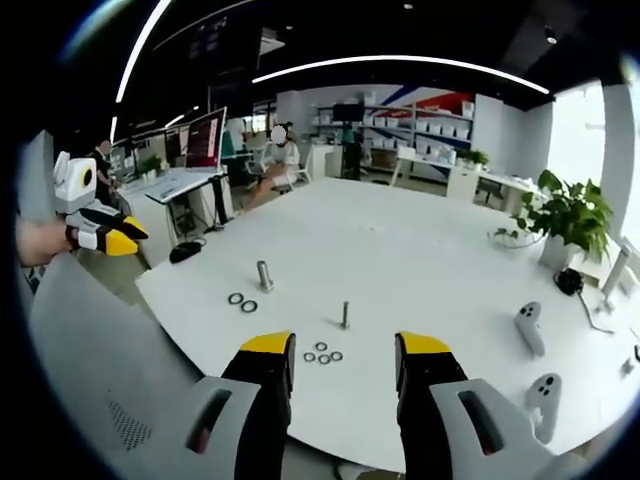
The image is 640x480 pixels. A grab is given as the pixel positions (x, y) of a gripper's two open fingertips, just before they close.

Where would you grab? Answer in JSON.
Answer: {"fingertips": [[251, 275], [276, 274]]}

